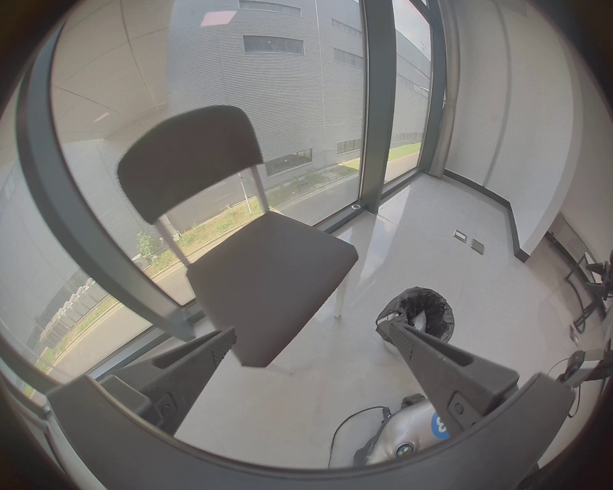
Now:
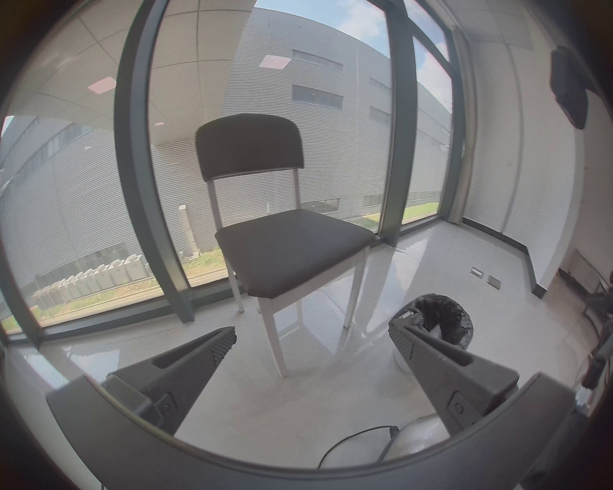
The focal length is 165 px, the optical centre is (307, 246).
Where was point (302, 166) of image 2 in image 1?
[262, 159]
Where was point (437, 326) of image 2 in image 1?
[422, 313]
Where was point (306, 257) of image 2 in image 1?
[287, 311]
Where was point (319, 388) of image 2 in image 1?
[320, 378]
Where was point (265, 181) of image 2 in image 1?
[222, 181]
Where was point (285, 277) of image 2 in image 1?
[270, 345]
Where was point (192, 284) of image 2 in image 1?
[181, 302]
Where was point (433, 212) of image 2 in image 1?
[413, 164]
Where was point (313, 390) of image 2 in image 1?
[316, 381]
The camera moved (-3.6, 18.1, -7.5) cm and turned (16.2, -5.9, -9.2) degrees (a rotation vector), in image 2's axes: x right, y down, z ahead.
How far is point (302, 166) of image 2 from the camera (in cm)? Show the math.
In image 1: (262, 159)
Lens distortion: too large to triangulate
Depth: about 63.3 cm
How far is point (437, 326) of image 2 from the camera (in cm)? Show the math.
In image 1: (422, 313)
Lens distortion: too large to triangulate
Depth: about 49.1 cm
